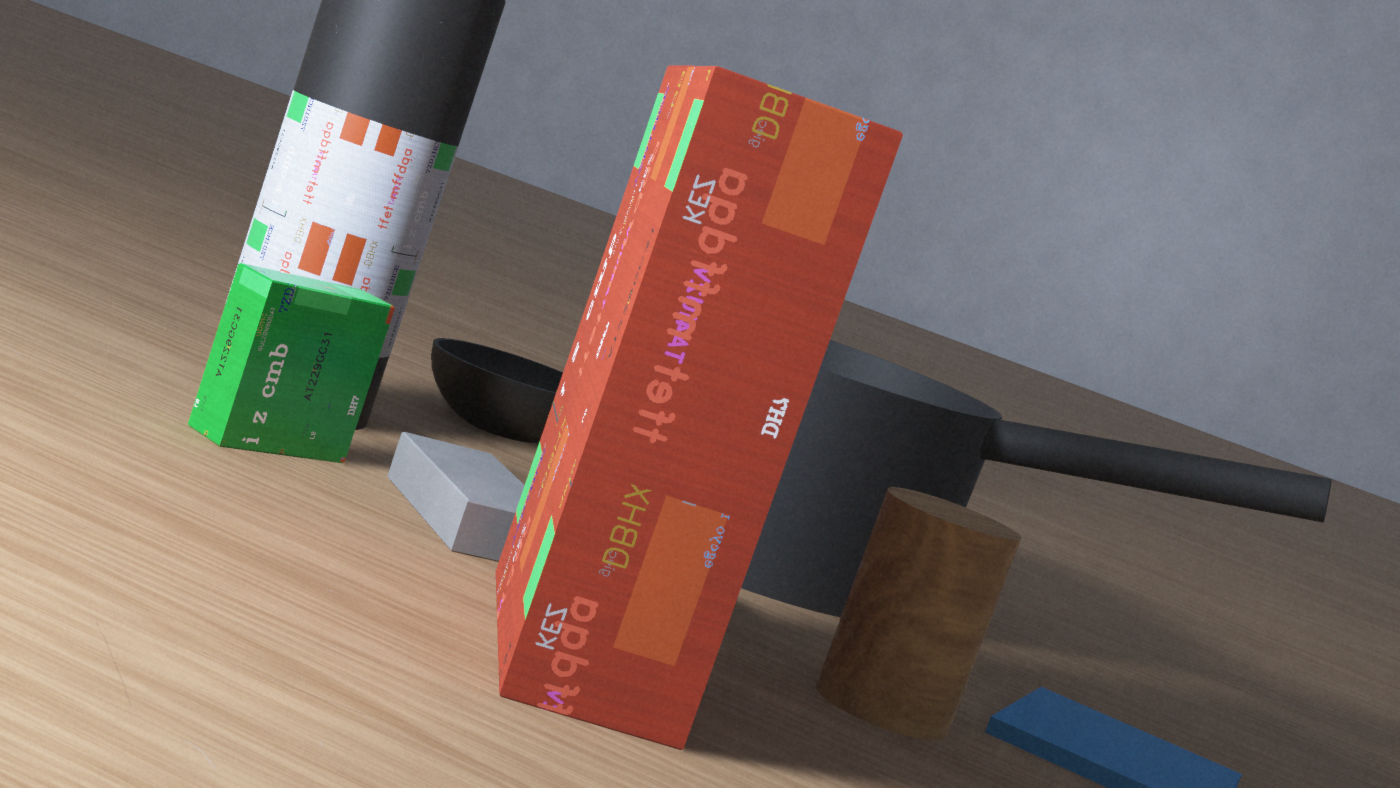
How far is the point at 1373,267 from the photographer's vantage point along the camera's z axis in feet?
11.366

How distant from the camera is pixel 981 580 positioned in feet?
2.554

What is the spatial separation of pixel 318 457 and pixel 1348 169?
2934mm

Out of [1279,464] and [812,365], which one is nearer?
[812,365]

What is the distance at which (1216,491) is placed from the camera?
0.947 metres

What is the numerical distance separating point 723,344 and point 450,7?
1.235 ft

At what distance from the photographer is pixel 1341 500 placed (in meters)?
3.020

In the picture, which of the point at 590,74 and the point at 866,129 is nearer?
the point at 866,129

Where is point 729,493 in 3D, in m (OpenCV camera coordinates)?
(0.010, 0.034, 0.651)

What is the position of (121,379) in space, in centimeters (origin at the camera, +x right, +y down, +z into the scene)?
(-27.8, -0.7, 92.8)

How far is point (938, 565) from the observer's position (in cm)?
77.4

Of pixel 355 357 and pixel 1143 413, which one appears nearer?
pixel 355 357

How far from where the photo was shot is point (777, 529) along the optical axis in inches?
37.01

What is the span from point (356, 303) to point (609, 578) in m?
0.288

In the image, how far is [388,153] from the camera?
95.5 cm

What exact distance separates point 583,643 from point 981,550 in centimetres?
19.6

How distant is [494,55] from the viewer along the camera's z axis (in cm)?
396.6
